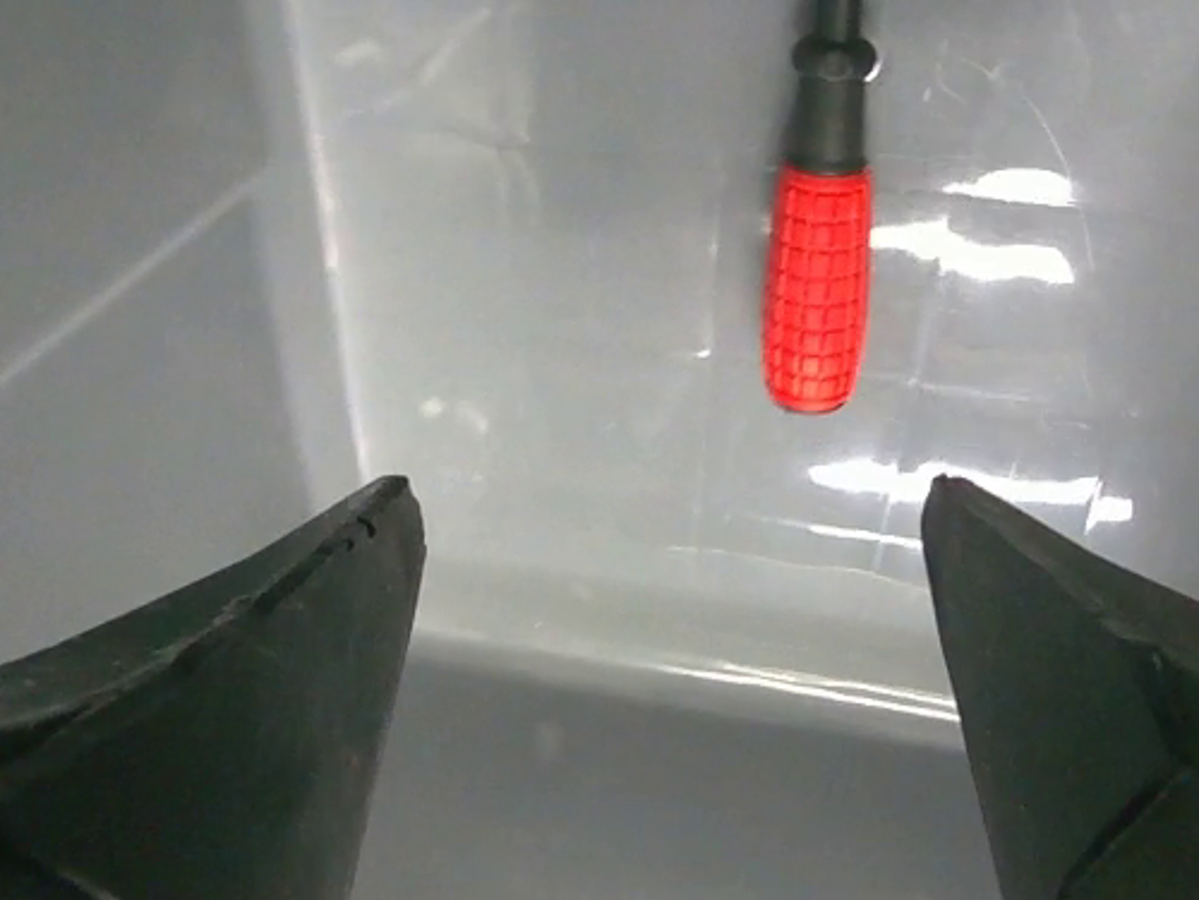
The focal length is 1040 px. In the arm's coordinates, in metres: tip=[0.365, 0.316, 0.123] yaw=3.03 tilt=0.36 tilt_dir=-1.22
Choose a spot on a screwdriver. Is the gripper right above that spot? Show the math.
Screwdriver: at (814, 313)
Where the gripper would land: (757, 212)
Offset right in the picture ≈ 0.016 m
Offset up in the picture ≈ -0.013 m
Picture right, in the arm's axes = (cos(yaw), sin(yaw)) = (cos(3.03), sin(3.03)) = (-0.994, 0.111)
Picture up, in the arm's axes = (-sin(yaw), cos(yaw)) = (-0.111, -0.994)
Move = offset right × picture right + offset up × picture up = 0.016 × (-0.994, 0.111) + (-0.013) × (-0.111, -0.994) = (-0.014, 0.015) m
Target = tip + move = (0.365, 0.316) + (-0.014, 0.015) = (0.351, 0.331) m
Distance to move = √((-0.014)² + 0.015²) = 0.021 m
Lined up (within 0.02 m)? 0.021 ≥ 0.02, so no
